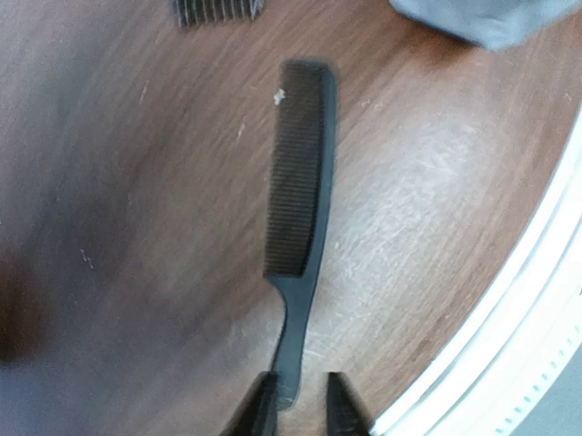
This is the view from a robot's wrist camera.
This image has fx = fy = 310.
The grey pouch is the destination. Which way should the black comb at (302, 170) be pushed: left or right?
right
So if the arm pushes the gripper 100 mm forward, do the fingertips end up past the black comb or not? Reply YES or NO.
YES.
Will the fingertips go beyond the grey pouch if the gripper is pushed forward 140 mm? Reply YES or NO.
YES.
Picture-wise, does getting the grey pouch to the black comb require moving it down or up?
down
